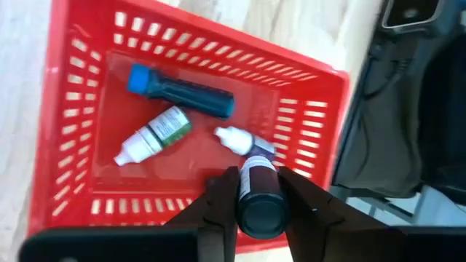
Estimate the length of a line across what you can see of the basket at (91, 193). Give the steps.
Physical span ≈ 15.3 cm
Opposite edges: (40, 112), (336, 143)
Apparent span = √((336 - 40)² + (143 - 112)²) = 298 px
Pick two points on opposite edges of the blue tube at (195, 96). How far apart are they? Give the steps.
Physical span ≈ 6.3 cm
Opposite edges: (130, 76), (233, 108)
Apparent span = √((233 - 130)² + (108 - 76)²) = 108 px
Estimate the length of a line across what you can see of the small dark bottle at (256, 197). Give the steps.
Physical span ≈ 1.5 cm
Opposite edges: (238, 197), (283, 197)
Apparent span = 283 - 238 = 45 px
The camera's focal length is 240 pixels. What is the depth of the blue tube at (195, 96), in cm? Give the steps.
Distance = focal length · physical span / apparent span = 240 · 6.3 / 108 = 14.0 cm
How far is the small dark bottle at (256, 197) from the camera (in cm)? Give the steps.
Distance = focal length · physical span / apparent span = 240 · 1.5 / 45 = 8.0 cm
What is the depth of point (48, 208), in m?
0.088
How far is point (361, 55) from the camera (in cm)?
23.5
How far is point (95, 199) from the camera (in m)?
0.138
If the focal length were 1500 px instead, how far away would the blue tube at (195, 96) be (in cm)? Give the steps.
Distance = focal length · physical span / apparent span = 1500 · 6.3 / 108 = 87.5 cm
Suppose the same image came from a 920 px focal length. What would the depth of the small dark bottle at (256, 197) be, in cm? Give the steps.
Distance = focal length · physical span / apparent span = 920 · 1.5 / 45 = 30.7 cm
